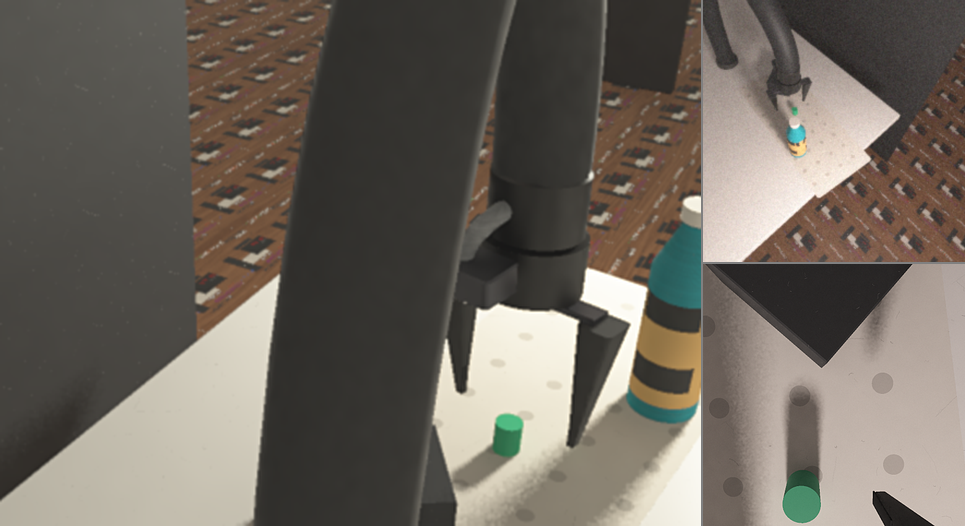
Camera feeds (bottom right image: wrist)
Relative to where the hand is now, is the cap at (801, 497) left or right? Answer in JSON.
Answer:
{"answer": "right"}
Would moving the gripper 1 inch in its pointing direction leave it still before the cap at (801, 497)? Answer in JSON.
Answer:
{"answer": false}
